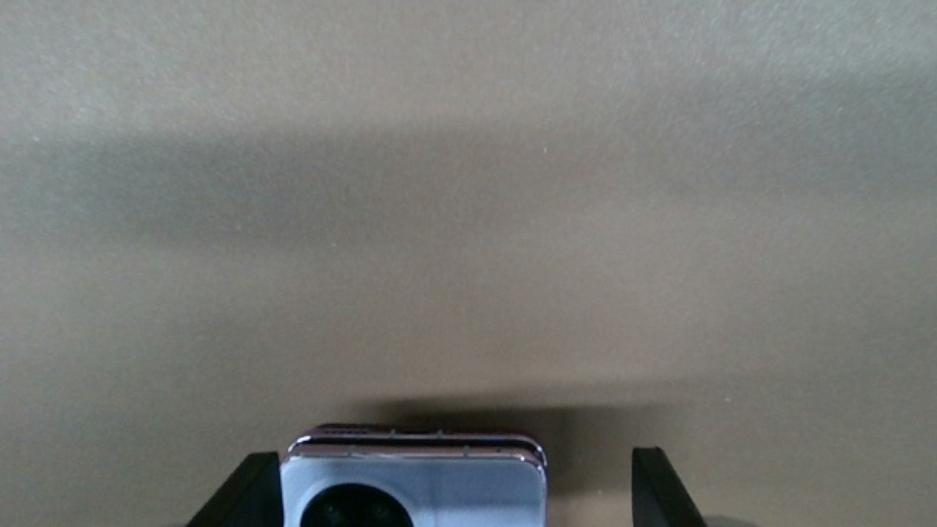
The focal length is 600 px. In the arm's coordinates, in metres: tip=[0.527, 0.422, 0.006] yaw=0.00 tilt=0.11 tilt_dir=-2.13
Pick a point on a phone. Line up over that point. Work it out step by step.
Phone: pixel (406, 518)
Where the gripper would land: (457, 459)
Gap right in the picture ≈ -0.013 m
Gap up in the picture ≈ -0.009 m
Picture right, in the arm's axes = (cos(yaw), sin(yaw)) = (cos(0.00), sin(0.00)) = (1.000, 0.000)
Picture up, in the arm's axes = (-sin(yaw), cos(yaw)) = (0.000, 1.000)
Move = gap right * picture right + gap up * picture up = -0.013 * (1.000, 0.000) + (-0.009) * (0.000, 1.000) = (-0.013, -0.009) m
Goal = tip + move = (0.527, 0.422) + (-0.013, -0.009) = (0.514, 0.413) m
Length of the move = sqrt((-0.013)^2 + (-0.009)^2) = 0.016 m
Already lined up (within 0.02 m)? 0.016 < 0.02, so yes
